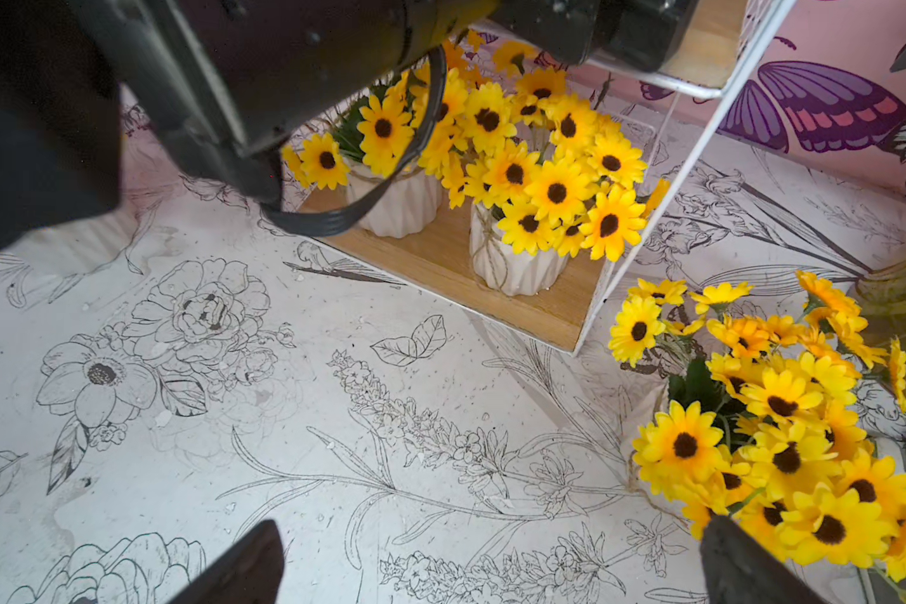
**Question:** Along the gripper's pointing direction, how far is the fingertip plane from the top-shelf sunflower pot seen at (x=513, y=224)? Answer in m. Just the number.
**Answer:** 0.162

